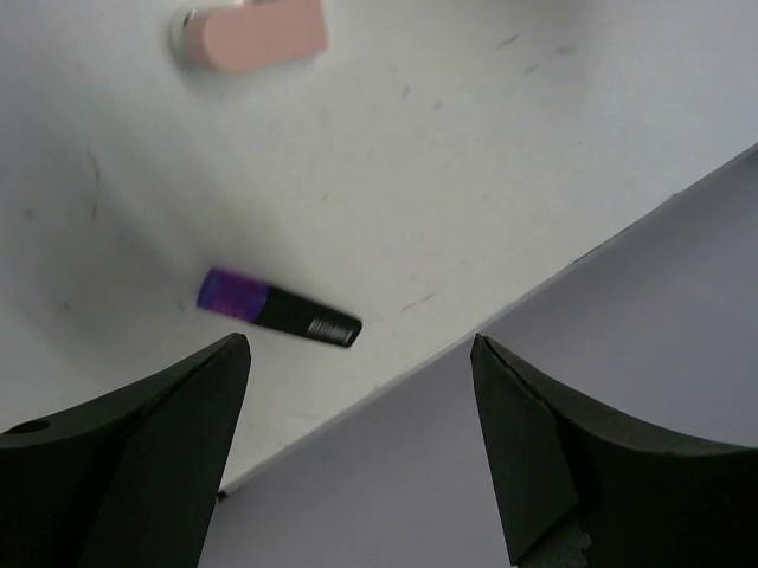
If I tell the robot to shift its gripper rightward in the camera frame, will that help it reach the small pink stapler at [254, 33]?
no
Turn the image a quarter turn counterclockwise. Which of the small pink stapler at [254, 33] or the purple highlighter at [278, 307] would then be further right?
the purple highlighter
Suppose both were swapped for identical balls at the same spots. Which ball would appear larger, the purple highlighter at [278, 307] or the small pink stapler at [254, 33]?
the small pink stapler
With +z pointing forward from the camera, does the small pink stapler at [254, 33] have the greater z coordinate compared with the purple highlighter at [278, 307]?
no
